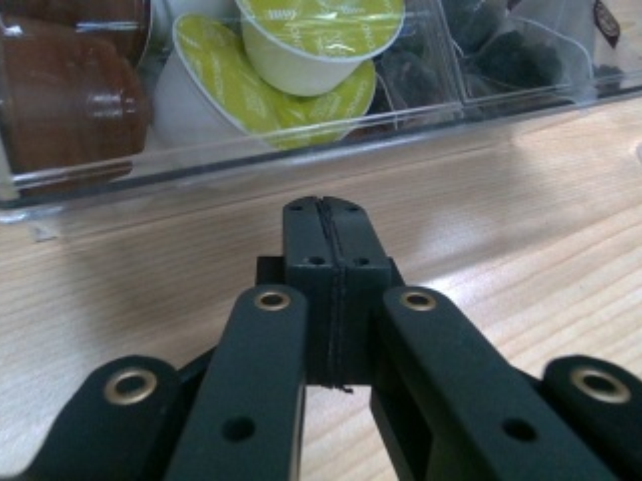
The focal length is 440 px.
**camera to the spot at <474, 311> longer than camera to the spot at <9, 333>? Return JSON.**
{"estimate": true}

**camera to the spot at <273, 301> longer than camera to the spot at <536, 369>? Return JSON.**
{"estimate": false}

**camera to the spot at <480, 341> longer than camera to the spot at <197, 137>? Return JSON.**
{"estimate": false}

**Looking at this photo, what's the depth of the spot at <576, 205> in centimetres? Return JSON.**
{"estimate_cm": 25.2}

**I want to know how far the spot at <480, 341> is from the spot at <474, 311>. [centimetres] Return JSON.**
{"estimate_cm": 13.6}

